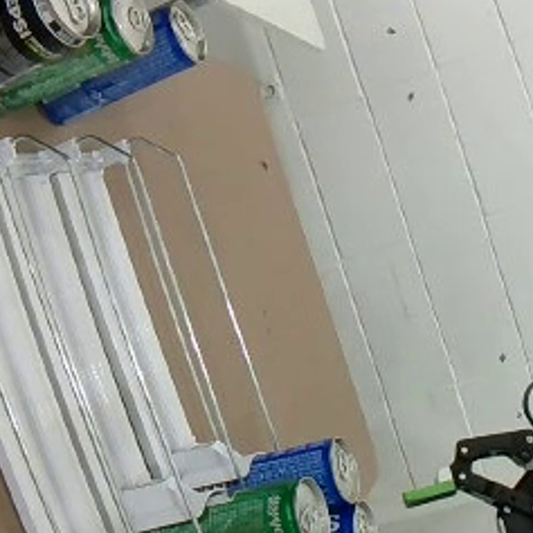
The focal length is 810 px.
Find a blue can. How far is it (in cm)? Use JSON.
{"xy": [322, 462], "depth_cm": 59.3}
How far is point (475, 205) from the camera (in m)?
1.948
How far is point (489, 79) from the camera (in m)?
1.862
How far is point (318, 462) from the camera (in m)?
0.594
